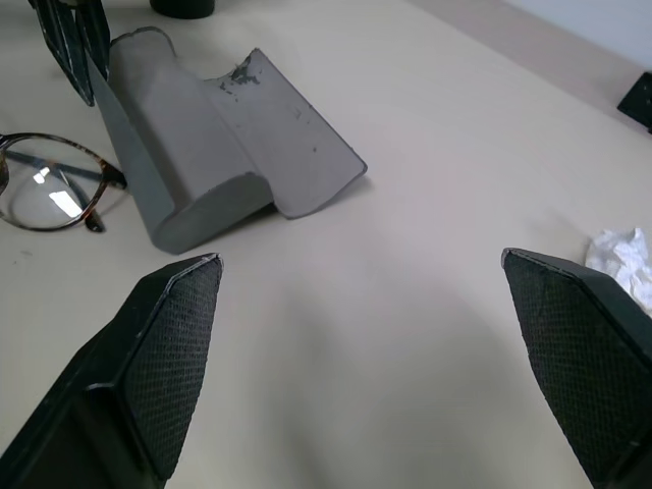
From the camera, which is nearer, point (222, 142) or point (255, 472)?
point (255, 472)

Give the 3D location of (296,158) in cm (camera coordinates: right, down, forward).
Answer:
(-1.5, -5.3, 25.2)

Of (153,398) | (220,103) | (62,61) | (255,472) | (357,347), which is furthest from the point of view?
(220,103)

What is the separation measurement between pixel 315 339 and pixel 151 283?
0.363 ft

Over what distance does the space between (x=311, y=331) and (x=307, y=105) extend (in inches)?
6.91

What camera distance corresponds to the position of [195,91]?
0.765 feet

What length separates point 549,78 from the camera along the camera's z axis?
1.376ft

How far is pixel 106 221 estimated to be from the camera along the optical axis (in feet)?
0.659

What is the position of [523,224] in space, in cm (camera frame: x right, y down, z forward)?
(12.5, -1.2, 24.8)

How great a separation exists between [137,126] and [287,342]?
5.39 inches

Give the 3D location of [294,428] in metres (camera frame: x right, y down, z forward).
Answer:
(-0.010, 0.069, 0.148)

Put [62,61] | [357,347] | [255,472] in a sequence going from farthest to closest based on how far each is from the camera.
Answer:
[62,61] → [357,347] → [255,472]

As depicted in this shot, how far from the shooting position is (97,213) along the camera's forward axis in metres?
0.203

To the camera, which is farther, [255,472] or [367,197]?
[367,197]

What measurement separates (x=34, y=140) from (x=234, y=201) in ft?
0.444

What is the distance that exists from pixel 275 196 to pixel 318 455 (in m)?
0.137

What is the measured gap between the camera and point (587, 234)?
25.1cm

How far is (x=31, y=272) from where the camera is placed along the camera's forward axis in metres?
0.175

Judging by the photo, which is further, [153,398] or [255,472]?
[255,472]

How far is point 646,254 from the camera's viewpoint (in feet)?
0.706

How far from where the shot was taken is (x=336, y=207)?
0.233m

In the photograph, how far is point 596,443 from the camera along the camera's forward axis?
6.6 cm

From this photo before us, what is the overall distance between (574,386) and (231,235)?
0.547 feet
